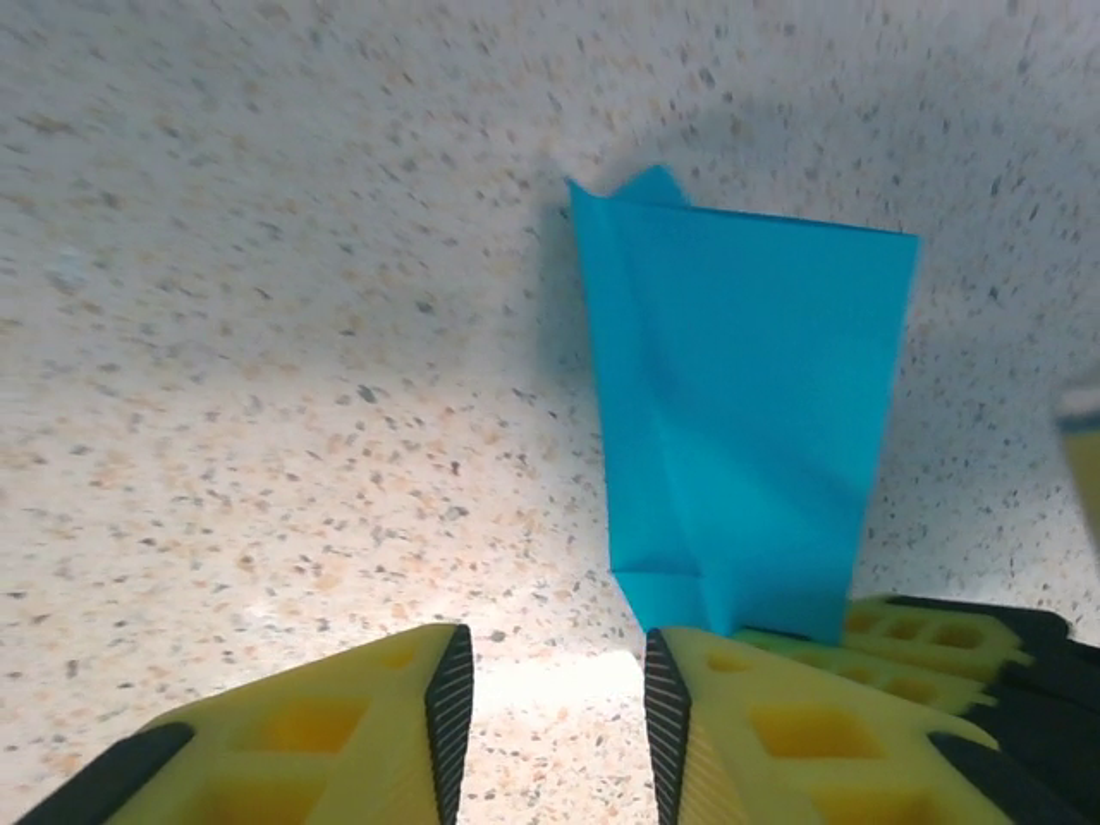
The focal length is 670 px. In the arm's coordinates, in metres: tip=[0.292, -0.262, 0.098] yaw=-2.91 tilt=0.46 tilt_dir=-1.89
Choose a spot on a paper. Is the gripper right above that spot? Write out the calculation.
Paper: at (746, 330)
Going straight down, the gripper lands at: (478, 512)
Offset right in the picture ~ 0.060 m
Offset up in the picture ~ 0.048 m
Picture right, in the arm's axes = (cos(yaw), sin(yaw)) = (cos(-2.91), sin(-2.91)) = (-0.973, -0.230)
Picture up, in the arm's axes = (-sin(yaw), cos(yaw)) = (0.230, -0.973)
Move = offset right * picture right + offset up * picture up = 0.060 * (-0.973, -0.230) + 0.048 * (0.230, -0.973) = (-0.047, -0.061) m
Goal = tip + move = (0.292, -0.262) + (-0.047, -0.061) = (0.245, -0.323) m
Distance to move = sqrt((-0.047)**2 + (-0.061)**2) = 0.077 m
Lined up (within 0.02 m)? 0.077 >= 0.02, so no
